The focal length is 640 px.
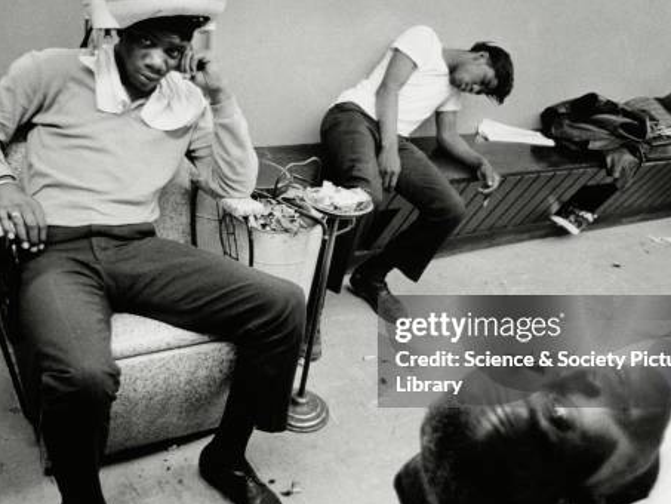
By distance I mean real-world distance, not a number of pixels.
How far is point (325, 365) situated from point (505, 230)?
63.1 inches

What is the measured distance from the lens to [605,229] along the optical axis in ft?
12.7

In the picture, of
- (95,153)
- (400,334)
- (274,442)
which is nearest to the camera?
(95,153)

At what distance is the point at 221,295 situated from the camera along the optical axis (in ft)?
5.22

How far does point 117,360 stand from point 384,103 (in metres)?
1.59

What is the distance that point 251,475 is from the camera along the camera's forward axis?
1.69 metres

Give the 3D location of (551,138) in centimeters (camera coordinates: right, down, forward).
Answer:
(115, -60, 351)

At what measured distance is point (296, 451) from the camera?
1.91 m

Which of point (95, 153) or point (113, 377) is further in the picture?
point (95, 153)

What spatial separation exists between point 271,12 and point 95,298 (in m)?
1.55

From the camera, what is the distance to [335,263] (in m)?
2.71

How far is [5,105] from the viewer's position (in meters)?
1.60

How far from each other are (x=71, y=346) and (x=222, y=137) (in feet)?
2.39

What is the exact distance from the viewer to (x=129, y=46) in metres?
1.59

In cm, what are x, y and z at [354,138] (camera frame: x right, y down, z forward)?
(8, -45, 257)

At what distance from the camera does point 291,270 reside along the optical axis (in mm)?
2017

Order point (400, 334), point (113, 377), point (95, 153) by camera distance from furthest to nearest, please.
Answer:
point (400, 334) → point (95, 153) → point (113, 377)

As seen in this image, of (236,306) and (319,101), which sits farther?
(319,101)

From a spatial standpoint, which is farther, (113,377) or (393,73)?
(393,73)

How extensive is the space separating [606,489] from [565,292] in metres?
1.53

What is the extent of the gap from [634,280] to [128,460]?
8.48 feet

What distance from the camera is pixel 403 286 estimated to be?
2.96 meters

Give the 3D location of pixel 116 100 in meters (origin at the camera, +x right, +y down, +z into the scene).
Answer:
(-0.57, -0.40, 1.65)
